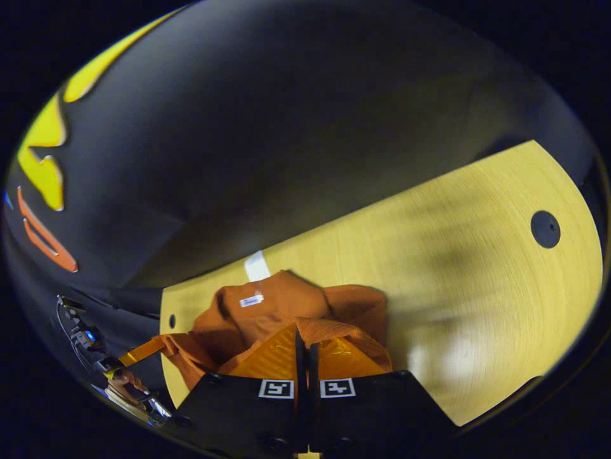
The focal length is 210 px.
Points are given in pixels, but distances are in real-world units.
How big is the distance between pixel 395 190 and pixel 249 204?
218 mm

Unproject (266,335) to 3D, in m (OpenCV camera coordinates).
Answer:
(-0.065, 0.198, 0.294)

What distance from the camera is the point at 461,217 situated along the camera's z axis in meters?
0.221

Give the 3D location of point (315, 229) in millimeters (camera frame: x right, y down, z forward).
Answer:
(18, 1, 363)

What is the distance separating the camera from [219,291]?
387mm

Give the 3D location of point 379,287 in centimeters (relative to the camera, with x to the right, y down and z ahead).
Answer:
(9.9, 8.6, 24.9)

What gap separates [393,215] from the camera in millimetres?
290

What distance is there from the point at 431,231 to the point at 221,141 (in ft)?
0.903

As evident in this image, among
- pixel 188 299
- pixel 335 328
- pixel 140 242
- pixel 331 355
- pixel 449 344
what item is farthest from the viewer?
pixel 188 299

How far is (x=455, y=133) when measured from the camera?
175 mm

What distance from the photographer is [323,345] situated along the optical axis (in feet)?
0.327

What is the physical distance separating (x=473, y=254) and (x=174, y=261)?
0.507 m

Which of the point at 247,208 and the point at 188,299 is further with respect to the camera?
the point at 188,299

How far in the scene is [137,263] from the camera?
31.2 cm

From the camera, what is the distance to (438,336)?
0.170 meters

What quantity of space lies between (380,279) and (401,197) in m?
0.150

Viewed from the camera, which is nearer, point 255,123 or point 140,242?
point 255,123

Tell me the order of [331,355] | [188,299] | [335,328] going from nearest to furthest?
1. [331,355]
2. [335,328]
3. [188,299]

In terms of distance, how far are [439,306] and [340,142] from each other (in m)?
0.235

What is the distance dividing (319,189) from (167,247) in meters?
0.276

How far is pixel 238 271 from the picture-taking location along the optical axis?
16.78 inches

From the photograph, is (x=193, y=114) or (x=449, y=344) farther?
(x=449, y=344)

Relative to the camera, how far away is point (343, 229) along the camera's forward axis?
13.01 inches
